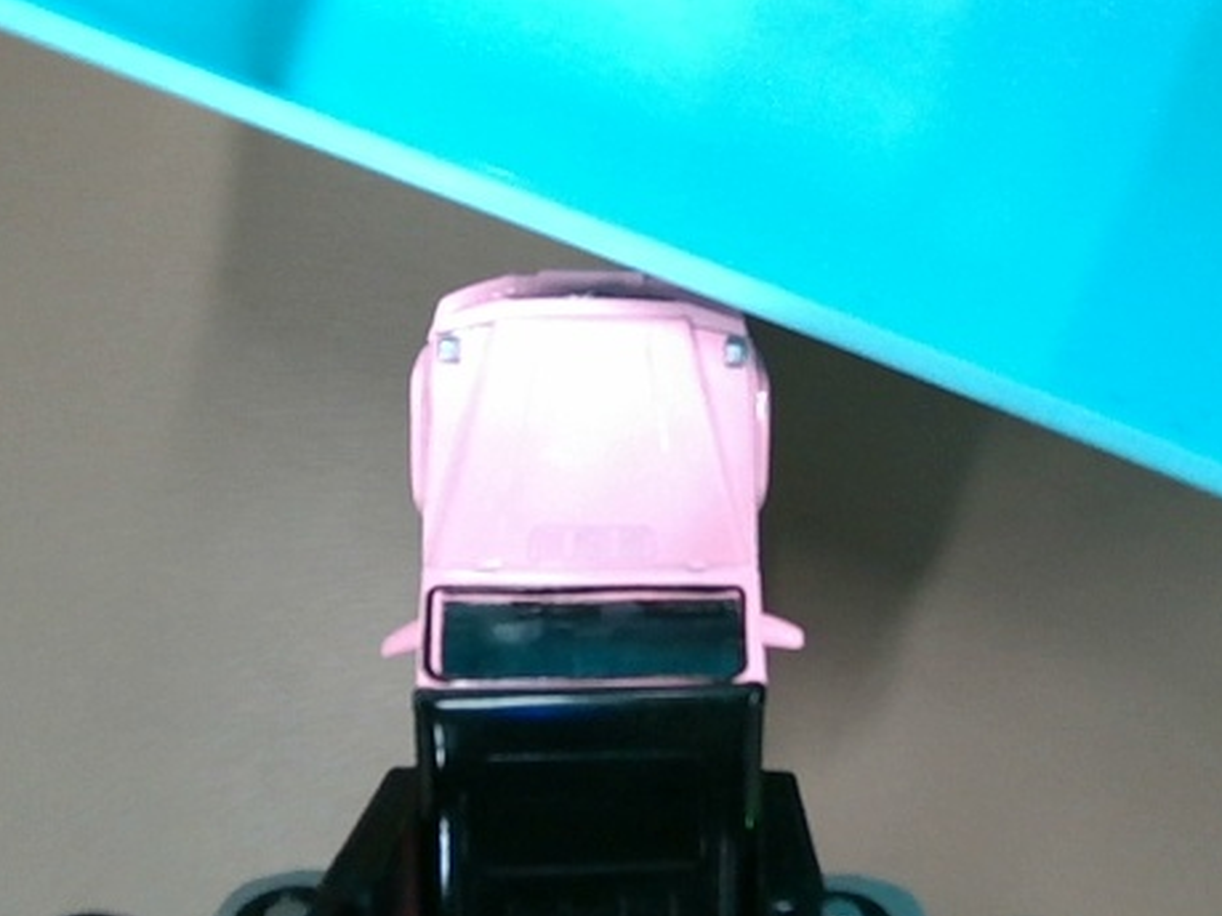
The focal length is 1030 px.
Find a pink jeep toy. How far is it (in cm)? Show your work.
Location: (589, 406)
Endpoints: (413, 479), (765, 479)
Size in pixels = 765 - 413 = 352 px
Actual size ≈ 5.2 cm
Depth = focal length * actual size / size in pixels = 1030 * 5.2 / 352 = 15.2 cm
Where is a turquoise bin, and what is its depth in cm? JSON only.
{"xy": [1098, 115], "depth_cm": 23.6}
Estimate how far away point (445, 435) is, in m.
0.149
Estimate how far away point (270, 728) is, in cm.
27.8
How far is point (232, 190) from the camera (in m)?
0.262
